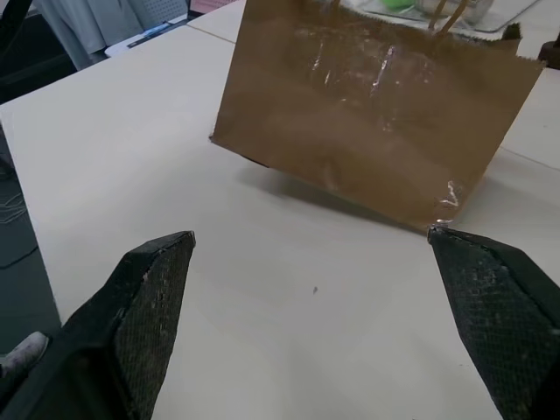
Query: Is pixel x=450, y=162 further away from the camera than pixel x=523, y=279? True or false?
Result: True.
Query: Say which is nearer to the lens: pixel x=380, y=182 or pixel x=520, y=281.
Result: pixel x=520, y=281
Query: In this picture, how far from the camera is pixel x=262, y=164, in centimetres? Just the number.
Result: 27.9
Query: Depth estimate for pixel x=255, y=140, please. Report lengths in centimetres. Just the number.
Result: 27.4
